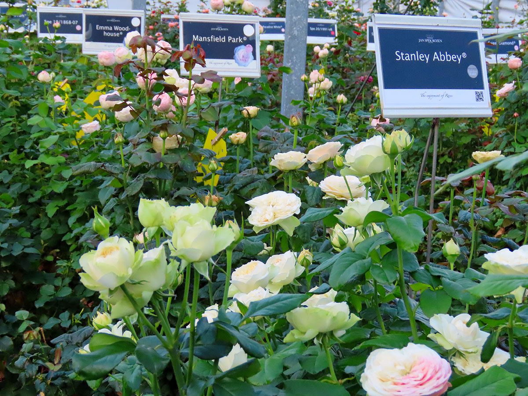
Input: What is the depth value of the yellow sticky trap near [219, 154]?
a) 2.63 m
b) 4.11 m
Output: a) 2.63 m
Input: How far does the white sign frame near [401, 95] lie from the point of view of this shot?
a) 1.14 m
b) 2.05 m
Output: b) 2.05 m
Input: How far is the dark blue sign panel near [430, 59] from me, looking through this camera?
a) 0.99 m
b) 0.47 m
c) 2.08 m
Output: c) 2.08 m
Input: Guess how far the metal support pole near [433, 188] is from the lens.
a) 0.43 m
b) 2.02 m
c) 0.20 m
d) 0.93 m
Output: b) 2.02 m
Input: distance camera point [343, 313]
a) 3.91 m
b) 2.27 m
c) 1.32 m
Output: c) 1.32 m
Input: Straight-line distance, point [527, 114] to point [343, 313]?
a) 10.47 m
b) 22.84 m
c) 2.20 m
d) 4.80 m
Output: c) 2.20 m
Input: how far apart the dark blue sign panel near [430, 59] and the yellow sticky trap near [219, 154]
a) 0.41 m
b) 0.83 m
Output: b) 0.83 m
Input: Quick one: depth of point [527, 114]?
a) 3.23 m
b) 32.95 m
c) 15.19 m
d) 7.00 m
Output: a) 3.23 m
